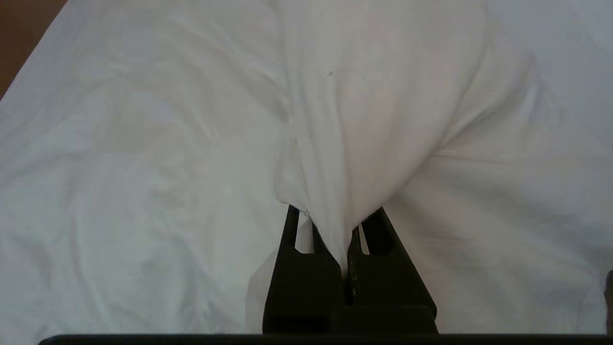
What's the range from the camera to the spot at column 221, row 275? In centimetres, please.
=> approx. 41.9 centimetres
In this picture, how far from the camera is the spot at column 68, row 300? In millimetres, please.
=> approx. 509 millimetres
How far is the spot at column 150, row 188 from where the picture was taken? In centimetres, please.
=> approx. 52.4 centimetres
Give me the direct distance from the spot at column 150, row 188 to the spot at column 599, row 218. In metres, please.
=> approx. 0.624 metres
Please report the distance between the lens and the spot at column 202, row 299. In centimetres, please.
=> approx. 46.1 centimetres
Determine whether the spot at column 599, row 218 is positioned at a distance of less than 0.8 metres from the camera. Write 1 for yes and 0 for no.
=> 1
